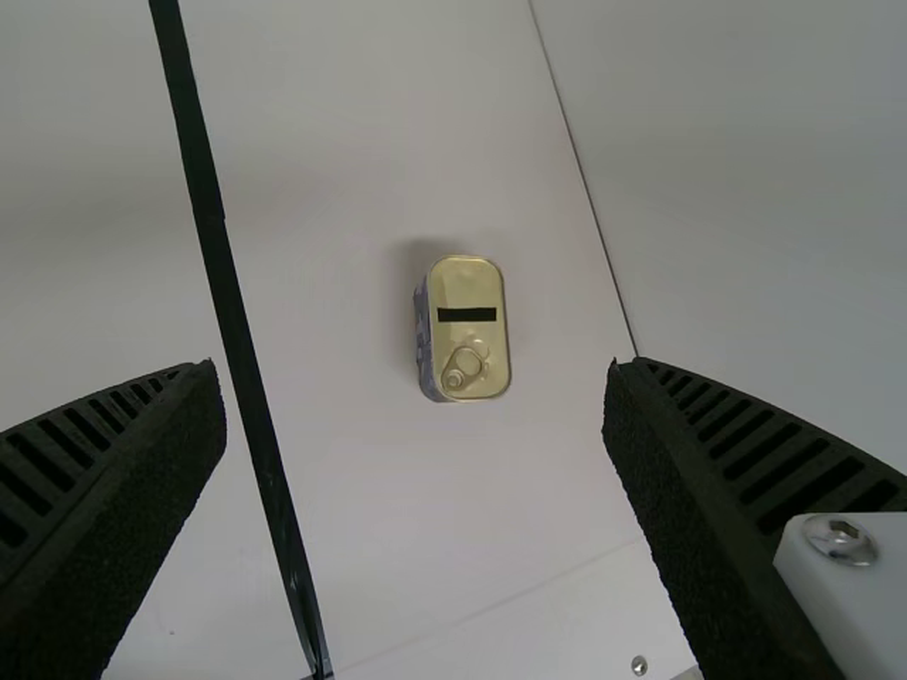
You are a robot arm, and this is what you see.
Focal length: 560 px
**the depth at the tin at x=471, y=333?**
382 millimeters

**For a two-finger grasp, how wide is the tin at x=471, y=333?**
64 millimeters

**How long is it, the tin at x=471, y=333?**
100 millimeters

